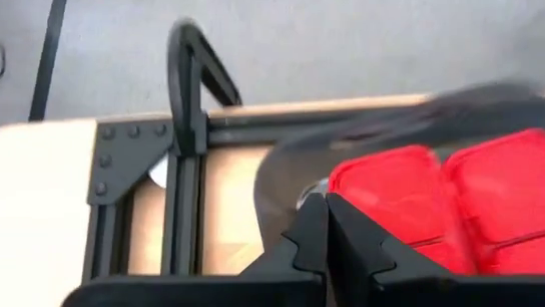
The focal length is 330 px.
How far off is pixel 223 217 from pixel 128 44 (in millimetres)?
1337

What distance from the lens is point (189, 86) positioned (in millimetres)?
220

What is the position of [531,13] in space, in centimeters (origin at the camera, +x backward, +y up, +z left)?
(-104.2, 47.4, -87.7)

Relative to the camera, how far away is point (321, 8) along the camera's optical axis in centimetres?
119.8

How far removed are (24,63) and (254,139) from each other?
1650 millimetres

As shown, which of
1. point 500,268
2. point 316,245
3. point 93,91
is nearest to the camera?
point 316,245

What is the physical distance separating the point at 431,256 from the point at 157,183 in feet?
0.58

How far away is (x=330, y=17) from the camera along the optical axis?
1.18 metres

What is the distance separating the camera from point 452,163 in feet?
0.44

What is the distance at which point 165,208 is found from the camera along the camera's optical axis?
21.9 centimetres

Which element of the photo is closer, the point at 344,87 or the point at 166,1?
the point at 344,87

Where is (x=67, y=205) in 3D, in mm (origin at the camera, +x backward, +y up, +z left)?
(-254, -39, 156)

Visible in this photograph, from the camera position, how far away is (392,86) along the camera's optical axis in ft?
3.51

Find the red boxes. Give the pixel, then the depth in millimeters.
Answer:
(409, 198), 126 millimeters

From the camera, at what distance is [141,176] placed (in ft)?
0.74

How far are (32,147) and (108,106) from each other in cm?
111.8

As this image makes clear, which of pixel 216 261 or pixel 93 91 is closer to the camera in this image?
pixel 216 261

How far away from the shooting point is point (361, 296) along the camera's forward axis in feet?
0.21
